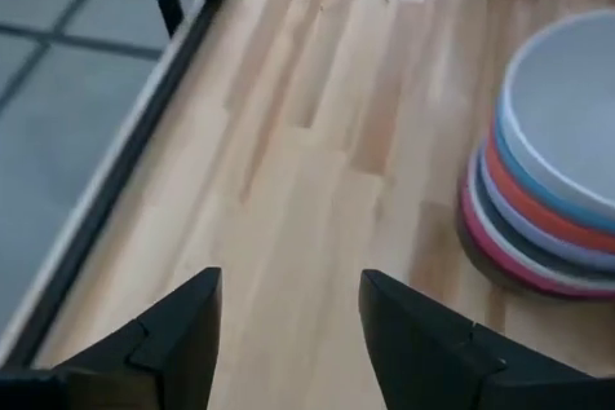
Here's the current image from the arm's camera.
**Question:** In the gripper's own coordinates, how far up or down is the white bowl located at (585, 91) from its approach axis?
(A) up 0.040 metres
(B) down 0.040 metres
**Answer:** (A) up 0.040 metres

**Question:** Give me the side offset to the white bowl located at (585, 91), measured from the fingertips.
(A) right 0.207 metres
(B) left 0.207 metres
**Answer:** (A) right 0.207 metres

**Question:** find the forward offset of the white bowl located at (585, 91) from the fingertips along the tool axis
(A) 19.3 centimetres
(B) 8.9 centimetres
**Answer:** (A) 19.3 centimetres

